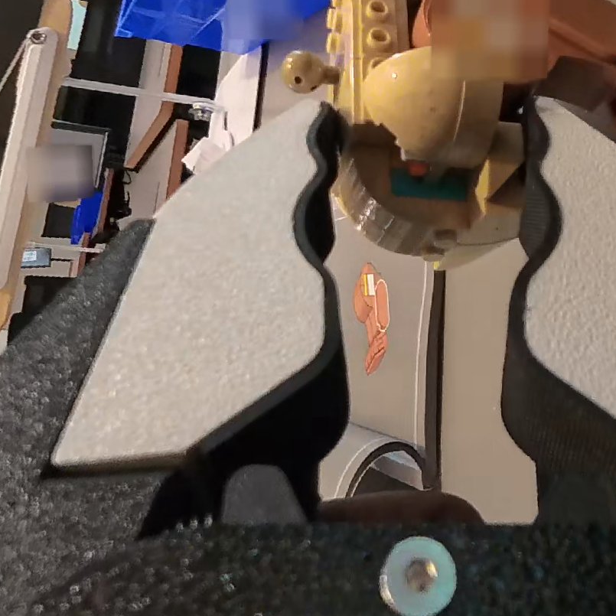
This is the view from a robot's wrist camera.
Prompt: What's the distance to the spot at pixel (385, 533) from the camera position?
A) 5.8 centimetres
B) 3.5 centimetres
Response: A

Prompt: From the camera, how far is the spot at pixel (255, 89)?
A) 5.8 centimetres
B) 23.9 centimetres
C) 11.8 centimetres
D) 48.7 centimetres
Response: D

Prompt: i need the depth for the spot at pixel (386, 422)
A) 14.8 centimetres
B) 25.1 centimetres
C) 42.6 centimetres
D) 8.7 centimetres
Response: B

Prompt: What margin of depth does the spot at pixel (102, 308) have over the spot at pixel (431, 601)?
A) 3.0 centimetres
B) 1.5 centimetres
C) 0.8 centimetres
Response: A

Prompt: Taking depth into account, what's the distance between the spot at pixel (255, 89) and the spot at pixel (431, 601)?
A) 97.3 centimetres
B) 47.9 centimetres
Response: B

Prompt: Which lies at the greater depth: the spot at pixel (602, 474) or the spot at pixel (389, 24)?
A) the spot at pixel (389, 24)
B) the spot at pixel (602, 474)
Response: A

